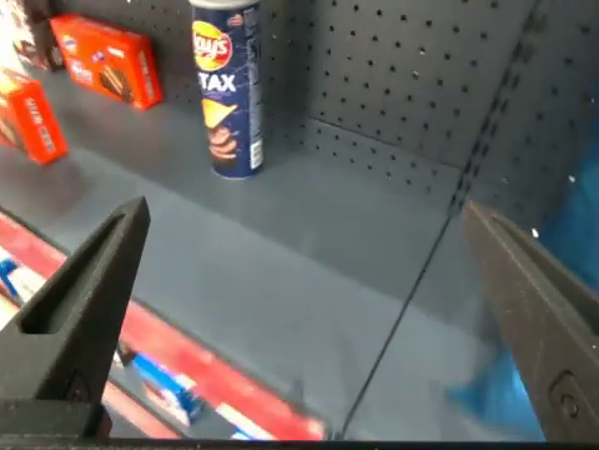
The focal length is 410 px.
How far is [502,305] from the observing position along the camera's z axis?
0.348ft

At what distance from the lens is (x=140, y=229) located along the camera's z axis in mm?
115

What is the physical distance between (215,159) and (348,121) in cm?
16.0

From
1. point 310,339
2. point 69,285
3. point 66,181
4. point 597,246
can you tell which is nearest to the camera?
point 69,285

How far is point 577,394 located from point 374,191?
0.41 m

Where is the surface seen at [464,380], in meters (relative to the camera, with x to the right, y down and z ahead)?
(0.133, 0.125, 0.339)

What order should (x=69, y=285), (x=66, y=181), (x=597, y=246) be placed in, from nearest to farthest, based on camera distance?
1. (x=69, y=285)
2. (x=597, y=246)
3. (x=66, y=181)

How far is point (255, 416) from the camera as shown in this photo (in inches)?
13.43

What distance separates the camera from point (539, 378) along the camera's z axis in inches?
3.60

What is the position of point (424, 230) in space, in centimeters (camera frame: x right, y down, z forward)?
(13.3, 0.6, 44.9)

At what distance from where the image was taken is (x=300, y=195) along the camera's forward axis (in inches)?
18.73

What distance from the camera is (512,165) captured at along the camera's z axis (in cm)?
41.3

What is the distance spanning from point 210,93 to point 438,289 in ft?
0.98

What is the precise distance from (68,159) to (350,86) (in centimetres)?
35.7

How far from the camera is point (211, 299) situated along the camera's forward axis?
0.38 meters

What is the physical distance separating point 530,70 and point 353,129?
180 mm

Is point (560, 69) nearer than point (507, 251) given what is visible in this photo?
No

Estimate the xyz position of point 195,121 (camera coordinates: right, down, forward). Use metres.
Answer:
(-0.146, -0.144, 0.570)

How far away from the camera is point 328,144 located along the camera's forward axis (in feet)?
1.66

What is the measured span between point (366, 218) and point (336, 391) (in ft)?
0.64

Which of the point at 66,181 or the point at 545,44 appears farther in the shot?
the point at 66,181

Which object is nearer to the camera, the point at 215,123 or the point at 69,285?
the point at 69,285

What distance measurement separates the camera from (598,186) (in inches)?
10.88
